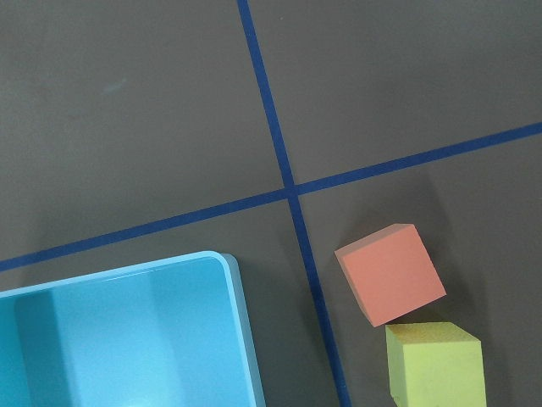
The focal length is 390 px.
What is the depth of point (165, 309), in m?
0.37
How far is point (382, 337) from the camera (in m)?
0.36
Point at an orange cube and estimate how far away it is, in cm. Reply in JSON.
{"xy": [389, 274], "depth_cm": 30.5}
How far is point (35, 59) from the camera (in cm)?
38.5
